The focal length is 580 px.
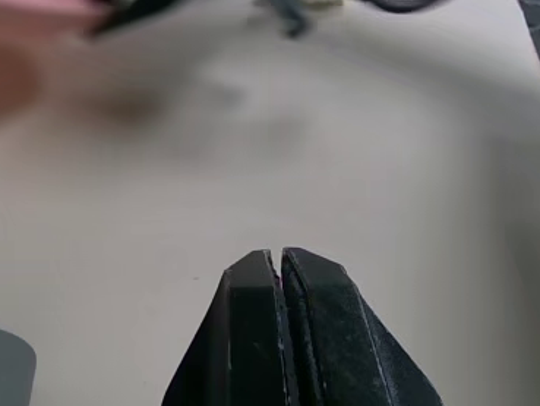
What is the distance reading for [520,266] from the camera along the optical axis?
0.817 ft

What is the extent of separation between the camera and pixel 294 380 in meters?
0.07

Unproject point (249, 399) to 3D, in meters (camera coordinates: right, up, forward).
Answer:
(-0.002, -0.021, 0.061)

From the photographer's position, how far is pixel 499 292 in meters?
0.24

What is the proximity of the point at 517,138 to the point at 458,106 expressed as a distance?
0.118ft

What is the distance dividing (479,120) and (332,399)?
0.29 metres

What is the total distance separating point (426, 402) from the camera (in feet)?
0.21

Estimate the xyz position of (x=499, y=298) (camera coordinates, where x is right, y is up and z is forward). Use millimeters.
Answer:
(91, -38, 234)

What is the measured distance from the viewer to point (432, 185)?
278 mm

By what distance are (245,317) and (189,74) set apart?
0.26 meters

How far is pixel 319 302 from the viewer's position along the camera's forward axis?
0.242ft

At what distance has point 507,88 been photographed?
0.36 metres

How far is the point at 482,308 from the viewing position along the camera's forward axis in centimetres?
22.9

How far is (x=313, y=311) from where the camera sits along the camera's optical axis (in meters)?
0.07

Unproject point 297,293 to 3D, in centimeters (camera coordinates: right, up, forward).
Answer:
(0.4, -1.2, 7.6)
